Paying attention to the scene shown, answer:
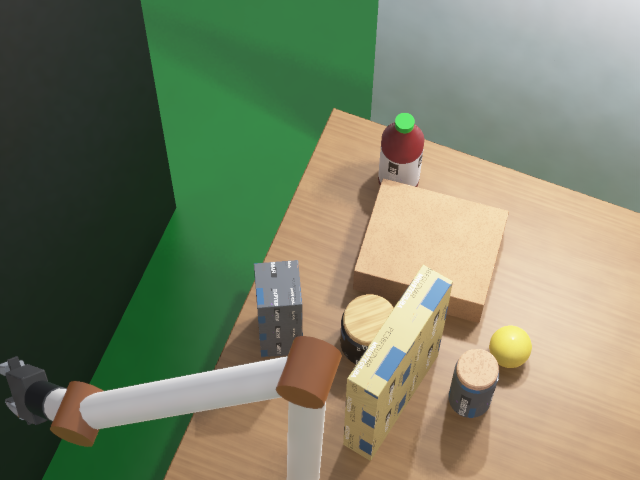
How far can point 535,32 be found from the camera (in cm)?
265.5

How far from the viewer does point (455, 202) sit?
97.19 inches

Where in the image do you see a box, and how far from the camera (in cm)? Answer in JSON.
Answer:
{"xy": [278, 306], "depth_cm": 225.1}

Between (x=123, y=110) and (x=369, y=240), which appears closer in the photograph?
(x=369, y=240)

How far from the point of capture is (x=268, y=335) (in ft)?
7.700

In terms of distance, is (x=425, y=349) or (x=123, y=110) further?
(x=123, y=110)

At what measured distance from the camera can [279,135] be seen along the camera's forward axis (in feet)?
11.016

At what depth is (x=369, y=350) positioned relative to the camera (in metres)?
2.125

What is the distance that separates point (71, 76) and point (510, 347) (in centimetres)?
80.8

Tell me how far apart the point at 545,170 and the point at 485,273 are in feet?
2.239

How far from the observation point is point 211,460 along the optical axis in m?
2.351

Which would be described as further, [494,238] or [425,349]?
[494,238]

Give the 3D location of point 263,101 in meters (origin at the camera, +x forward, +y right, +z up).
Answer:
(3.396, -0.126, 0.309)

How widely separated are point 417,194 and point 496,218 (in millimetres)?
133

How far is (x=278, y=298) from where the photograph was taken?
2.256 meters

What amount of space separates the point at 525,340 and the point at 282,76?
123.9 cm

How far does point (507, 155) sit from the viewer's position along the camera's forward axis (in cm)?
304.7

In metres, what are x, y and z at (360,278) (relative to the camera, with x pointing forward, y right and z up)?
(2.434, 0.065, -0.062)
